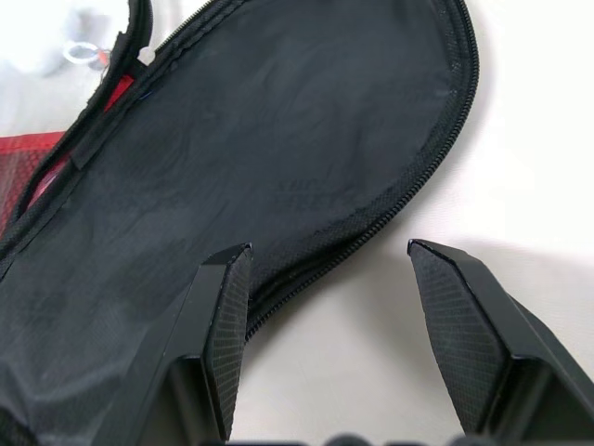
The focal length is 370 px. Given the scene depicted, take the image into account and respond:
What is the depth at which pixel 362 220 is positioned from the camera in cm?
12.6

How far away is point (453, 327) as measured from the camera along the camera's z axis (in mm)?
78

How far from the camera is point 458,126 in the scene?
130mm

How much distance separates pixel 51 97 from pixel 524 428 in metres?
0.332

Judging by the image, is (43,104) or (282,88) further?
(43,104)

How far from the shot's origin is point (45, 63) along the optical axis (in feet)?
0.925

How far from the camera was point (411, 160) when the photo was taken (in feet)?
0.430

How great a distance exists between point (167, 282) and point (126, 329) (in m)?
0.027

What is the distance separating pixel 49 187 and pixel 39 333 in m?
0.080

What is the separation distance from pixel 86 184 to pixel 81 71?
12.5cm

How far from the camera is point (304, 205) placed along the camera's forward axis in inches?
5.67

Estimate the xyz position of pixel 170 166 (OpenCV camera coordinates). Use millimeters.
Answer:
(-62, -28, 185)

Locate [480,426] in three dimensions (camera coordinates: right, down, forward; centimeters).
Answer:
(3.5, 3.8, 6.8)

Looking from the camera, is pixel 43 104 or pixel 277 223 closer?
pixel 277 223

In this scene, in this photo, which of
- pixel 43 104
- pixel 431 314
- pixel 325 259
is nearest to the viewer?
pixel 431 314

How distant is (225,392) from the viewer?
0.069 meters

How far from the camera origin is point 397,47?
0.153 metres

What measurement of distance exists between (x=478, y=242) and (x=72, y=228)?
19.4 cm

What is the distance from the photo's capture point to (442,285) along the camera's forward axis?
8.4 cm

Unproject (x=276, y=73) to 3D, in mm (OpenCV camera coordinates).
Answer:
(-8, -71, 175)

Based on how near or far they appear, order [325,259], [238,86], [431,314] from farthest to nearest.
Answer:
1. [238,86]
2. [325,259]
3. [431,314]

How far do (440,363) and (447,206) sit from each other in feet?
0.220
